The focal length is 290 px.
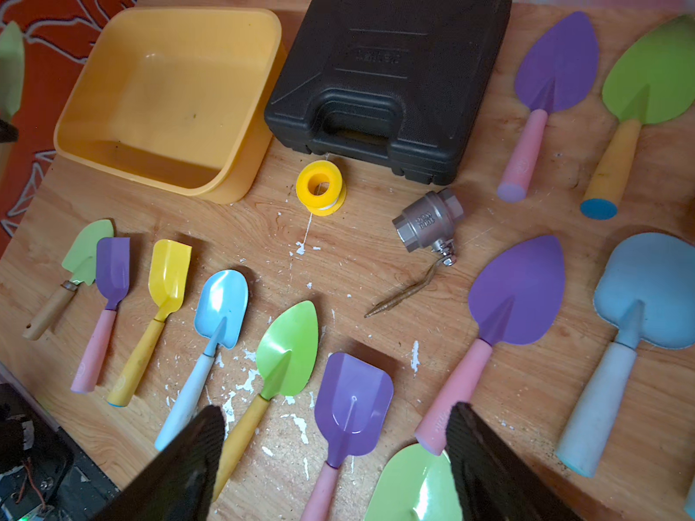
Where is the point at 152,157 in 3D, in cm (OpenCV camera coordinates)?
(-32.2, -15.8, 46.4)

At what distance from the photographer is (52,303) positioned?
42.8 centimetres

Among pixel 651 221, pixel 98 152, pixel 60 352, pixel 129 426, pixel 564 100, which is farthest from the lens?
pixel 98 152

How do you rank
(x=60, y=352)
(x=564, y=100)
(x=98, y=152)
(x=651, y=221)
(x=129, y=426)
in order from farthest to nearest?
(x=98, y=152) → (x=60, y=352) → (x=129, y=426) → (x=564, y=100) → (x=651, y=221)

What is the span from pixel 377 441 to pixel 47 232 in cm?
64.1

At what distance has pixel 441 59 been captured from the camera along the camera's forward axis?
0.297 m

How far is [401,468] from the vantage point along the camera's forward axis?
0.937 feet

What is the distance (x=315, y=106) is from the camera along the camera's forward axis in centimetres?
32.7

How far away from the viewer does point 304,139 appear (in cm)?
34.4

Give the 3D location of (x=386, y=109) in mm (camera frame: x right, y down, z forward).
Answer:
(40, -150, 309)

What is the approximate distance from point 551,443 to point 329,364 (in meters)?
0.206

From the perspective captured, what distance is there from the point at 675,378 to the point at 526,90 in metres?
0.286

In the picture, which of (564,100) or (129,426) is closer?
(564,100)

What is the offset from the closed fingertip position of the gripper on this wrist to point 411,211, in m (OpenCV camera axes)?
(0.067, -0.095, 0.201)

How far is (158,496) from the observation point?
63 mm

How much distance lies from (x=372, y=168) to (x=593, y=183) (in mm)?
216

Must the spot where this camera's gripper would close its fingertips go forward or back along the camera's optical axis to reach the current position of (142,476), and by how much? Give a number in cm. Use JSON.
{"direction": "back", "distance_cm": 3.0}

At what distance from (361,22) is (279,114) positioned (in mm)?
137

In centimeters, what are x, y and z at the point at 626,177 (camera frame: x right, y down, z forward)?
(24.8, -6.9, 27.0)

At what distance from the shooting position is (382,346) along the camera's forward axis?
0.317 m

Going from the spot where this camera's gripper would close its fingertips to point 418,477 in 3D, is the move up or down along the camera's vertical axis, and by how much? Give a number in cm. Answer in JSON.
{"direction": "down", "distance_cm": 14.1}

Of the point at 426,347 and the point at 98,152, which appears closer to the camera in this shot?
the point at 426,347

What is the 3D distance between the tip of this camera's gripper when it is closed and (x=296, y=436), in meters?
0.264

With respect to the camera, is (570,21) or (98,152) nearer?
(570,21)

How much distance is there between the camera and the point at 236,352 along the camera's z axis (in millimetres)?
358

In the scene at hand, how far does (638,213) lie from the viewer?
28.4cm

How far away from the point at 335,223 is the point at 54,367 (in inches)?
18.83
